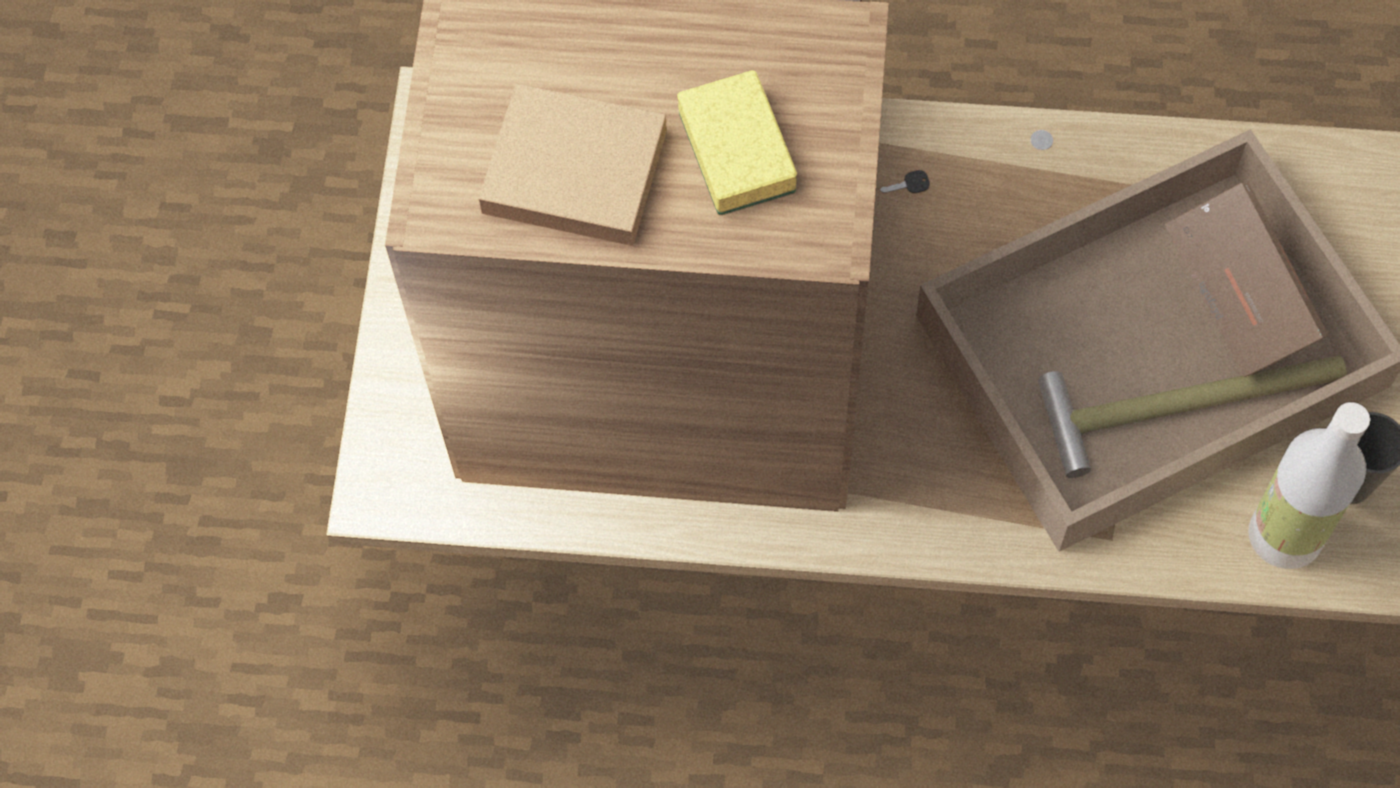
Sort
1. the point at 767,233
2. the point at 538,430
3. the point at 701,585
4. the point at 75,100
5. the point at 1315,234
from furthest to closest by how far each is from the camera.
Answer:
the point at 75,100 → the point at 701,585 → the point at 1315,234 → the point at 538,430 → the point at 767,233

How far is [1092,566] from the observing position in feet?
8.132

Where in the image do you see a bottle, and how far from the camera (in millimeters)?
[1310, 491], 2300 millimeters

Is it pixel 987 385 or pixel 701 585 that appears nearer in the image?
pixel 987 385

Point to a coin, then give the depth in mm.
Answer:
(1041, 140), 2676 mm

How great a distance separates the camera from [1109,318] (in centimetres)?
258.6

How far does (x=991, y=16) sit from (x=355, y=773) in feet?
4.526

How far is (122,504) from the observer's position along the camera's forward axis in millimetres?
3187

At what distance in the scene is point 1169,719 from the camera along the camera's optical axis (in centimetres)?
304.4

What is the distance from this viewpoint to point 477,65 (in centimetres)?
211.5

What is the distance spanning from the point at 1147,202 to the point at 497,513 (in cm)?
76.4

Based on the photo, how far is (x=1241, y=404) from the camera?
254.3cm

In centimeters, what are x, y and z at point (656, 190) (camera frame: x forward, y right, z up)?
(206.2, -3.7, 17.2)

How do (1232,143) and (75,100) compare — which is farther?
(75,100)

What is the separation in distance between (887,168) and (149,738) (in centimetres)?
119.0

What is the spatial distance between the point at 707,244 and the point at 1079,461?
24.51 inches

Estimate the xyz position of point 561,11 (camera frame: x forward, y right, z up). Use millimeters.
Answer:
(2135, -121, 335)

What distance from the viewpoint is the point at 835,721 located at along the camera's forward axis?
3.051 m

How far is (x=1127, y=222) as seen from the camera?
2623 millimetres
